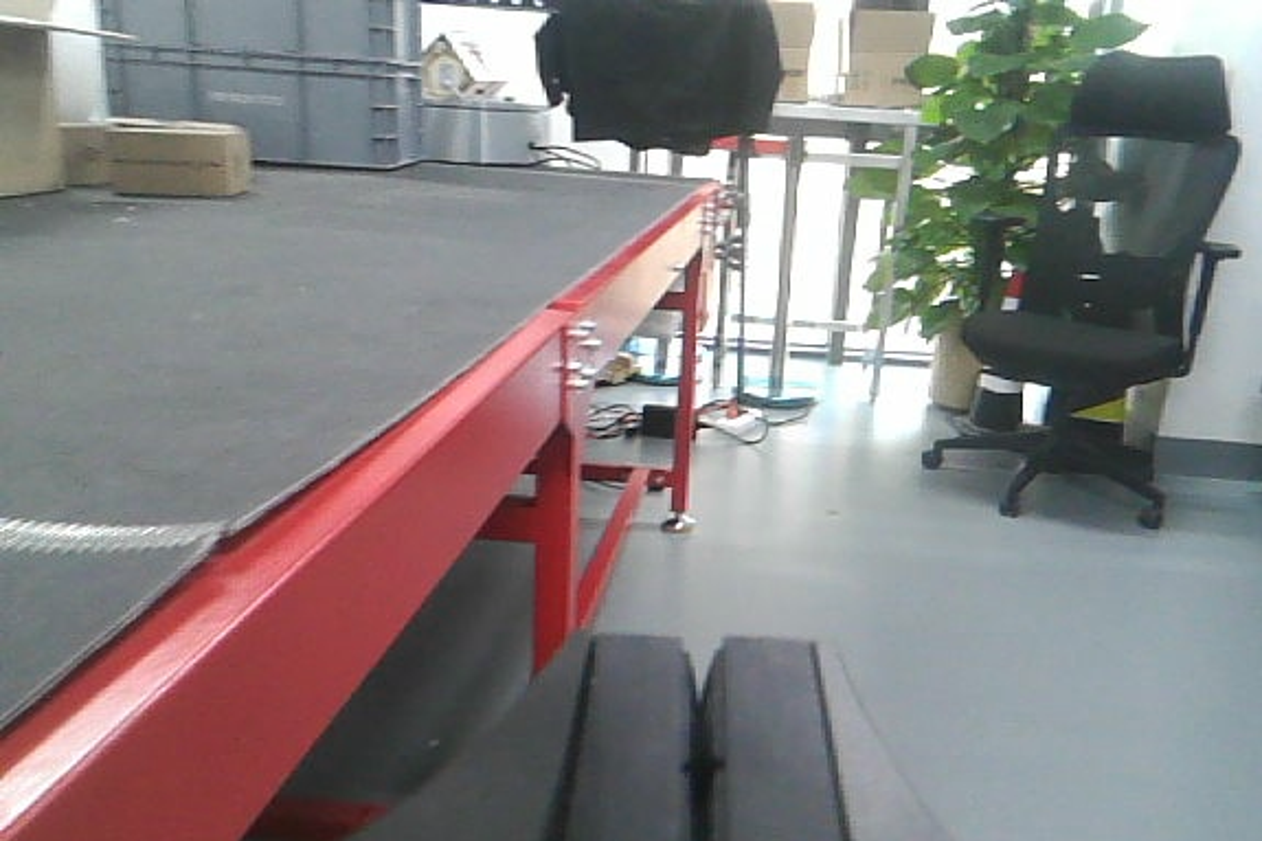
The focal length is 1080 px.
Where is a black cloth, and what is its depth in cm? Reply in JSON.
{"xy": [670, 75], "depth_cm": 269.2}
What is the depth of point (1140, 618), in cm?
232.8
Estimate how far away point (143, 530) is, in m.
0.474
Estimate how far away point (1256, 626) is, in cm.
230.4
